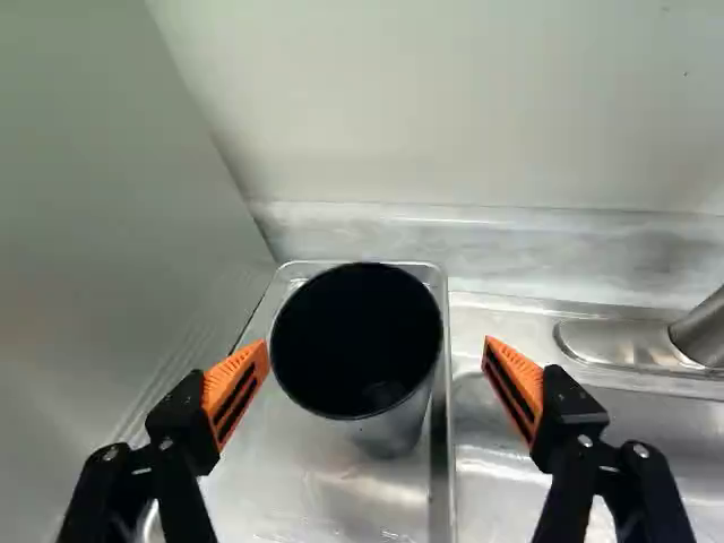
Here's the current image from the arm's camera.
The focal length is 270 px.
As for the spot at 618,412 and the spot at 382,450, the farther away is the spot at 618,412.
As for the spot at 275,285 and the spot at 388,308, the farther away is the spot at 275,285.
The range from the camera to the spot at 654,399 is 24.9 cm.
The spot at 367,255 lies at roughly 37.2 cm from the camera.
